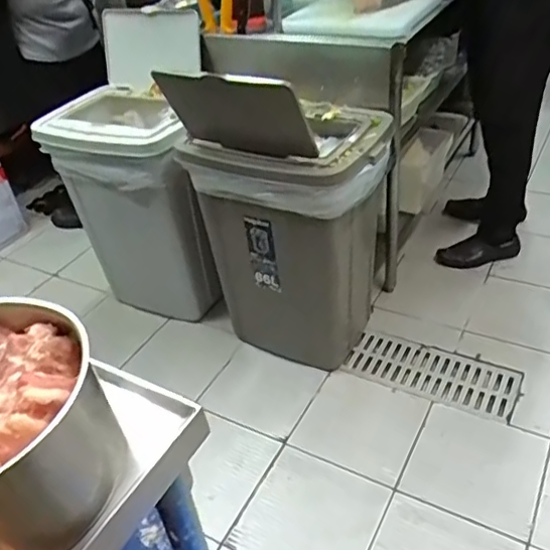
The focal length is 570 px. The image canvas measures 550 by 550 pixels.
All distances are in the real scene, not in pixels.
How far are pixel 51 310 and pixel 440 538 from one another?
110.5 centimetres

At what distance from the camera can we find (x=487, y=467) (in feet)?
4.601

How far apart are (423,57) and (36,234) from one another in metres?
1.622

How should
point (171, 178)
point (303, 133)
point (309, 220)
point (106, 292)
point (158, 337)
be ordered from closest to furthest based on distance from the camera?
point (303, 133) < point (309, 220) < point (171, 178) < point (158, 337) < point (106, 292)

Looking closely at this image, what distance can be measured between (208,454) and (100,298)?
0.881 meters

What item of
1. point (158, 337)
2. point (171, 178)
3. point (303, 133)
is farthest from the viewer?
point (158, 337)

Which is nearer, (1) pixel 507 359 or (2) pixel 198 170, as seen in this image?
(2) pixel 198 170

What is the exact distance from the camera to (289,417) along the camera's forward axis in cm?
164.8

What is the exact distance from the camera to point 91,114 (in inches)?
73.47

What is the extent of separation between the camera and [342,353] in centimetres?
170.0

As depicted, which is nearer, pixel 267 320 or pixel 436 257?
pixel 267 320

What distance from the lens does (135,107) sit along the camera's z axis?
1.827 meters

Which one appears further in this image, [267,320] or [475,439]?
[267,320]

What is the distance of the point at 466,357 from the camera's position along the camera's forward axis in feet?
5.483

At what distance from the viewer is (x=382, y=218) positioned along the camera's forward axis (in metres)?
1.726

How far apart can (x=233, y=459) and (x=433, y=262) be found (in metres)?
0.967

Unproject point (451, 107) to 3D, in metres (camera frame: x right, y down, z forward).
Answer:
(0.650, -0.617, 2.094)

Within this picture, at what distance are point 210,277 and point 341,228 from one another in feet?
1.686

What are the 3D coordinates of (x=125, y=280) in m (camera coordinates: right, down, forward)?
(-0.493, 0.018, 1.875)

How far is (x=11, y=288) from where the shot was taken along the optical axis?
7.462 ft

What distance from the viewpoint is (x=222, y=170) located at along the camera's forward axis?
1.330 meters

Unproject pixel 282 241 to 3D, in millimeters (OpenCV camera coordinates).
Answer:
(19, -85, 1435)

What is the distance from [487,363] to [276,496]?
718mm
